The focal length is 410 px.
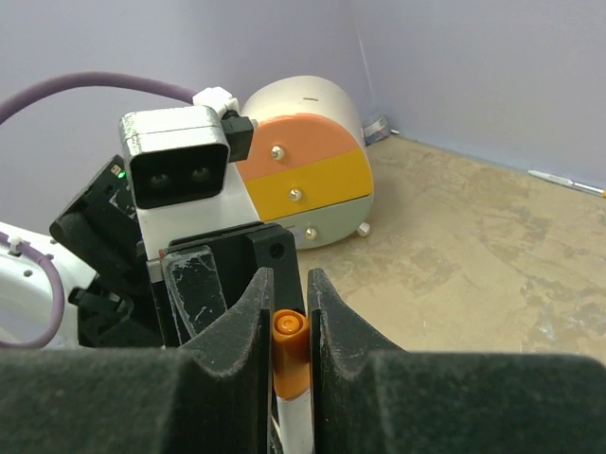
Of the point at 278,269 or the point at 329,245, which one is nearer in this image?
the point at 278,269

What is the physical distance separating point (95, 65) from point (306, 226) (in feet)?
1.360

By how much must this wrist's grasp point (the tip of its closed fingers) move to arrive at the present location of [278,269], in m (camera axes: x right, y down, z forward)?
(-0.007, 0.002, 0.041)

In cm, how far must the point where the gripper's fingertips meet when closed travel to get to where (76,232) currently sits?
16.0

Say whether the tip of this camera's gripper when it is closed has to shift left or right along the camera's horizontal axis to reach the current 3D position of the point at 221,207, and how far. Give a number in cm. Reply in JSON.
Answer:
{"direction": "left", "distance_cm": 3.6}

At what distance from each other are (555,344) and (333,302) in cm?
46.3

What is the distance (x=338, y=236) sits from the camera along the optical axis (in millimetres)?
679

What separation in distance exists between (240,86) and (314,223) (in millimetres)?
312

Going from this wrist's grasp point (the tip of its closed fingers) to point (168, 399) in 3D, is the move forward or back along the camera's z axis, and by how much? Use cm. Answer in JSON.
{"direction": "back", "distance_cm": 11.5}

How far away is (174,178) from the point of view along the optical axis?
0.177 metres

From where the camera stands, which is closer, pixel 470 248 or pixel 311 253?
pixel 470 248

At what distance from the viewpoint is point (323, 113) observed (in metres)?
0.574

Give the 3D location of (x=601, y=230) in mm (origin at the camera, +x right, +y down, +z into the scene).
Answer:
(403, 4, 554)

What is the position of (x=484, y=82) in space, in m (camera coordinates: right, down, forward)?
(0.302, -0.241, 0.686)

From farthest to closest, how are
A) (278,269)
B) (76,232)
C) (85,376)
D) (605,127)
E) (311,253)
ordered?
(311,253), (605,127), (76,232), (278,269), (85,376)

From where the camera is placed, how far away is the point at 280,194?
631 millimetres

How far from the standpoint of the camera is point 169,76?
0.693 m

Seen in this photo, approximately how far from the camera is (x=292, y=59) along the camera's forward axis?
0.805m

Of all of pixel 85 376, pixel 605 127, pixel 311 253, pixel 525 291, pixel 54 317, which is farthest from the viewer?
pixel 311 253

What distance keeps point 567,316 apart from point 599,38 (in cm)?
34.7

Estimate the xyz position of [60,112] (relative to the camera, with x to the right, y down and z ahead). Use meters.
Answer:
(-0.377, -0.178, 0.623)

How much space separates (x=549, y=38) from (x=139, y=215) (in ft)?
1.997

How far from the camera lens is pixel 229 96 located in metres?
0.199

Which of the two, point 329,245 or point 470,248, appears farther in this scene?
point 329,245

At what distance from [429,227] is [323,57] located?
1.388 ft

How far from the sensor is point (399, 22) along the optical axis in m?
0.758

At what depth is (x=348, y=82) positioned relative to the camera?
0.900 m
